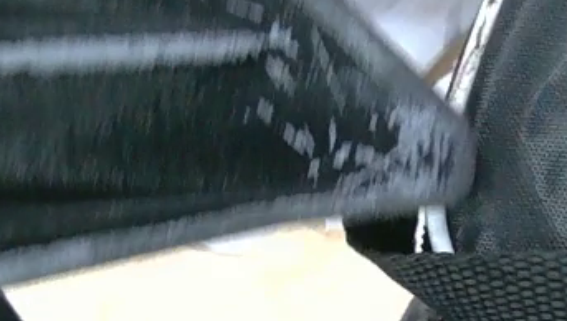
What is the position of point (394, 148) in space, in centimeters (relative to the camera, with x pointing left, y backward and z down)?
(-1.5, -10.0, -0.2)

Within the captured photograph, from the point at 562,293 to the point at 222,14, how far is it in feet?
0.208

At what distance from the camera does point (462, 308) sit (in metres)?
0.108

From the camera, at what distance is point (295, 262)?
9.90 inches

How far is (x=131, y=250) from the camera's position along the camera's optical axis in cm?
9.4

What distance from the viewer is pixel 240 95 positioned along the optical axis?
94 millimetres

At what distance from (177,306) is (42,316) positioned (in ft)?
0.250

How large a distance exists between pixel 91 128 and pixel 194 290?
0.634 ft

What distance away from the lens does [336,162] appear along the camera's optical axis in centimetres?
9.9

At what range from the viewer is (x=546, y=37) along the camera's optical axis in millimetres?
141

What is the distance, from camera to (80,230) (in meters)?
0.093

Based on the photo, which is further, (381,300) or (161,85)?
(381,300)

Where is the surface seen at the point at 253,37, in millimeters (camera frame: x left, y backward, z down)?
(3, -91, -15)

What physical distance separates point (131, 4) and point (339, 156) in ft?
0.102

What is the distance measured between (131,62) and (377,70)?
0.030 m

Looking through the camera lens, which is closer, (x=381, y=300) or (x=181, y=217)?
(x=181, y=217)

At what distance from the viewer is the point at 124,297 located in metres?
0.299

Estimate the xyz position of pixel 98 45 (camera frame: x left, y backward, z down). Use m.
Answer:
(0.020, -0.089, -0.013)

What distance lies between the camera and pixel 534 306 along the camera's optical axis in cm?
10.5

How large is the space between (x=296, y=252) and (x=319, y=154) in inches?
6.15
